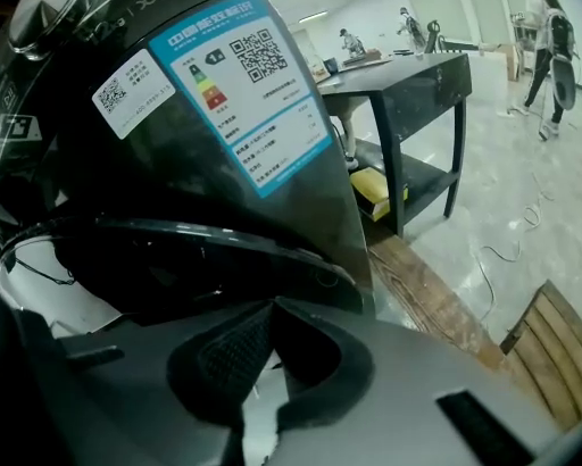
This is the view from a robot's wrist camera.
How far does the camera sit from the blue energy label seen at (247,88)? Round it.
7cm
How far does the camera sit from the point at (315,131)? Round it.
10cm
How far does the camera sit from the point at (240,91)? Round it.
7cm
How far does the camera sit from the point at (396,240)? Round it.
65cm
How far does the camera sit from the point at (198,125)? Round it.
7cm
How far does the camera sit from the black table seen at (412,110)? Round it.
32cm
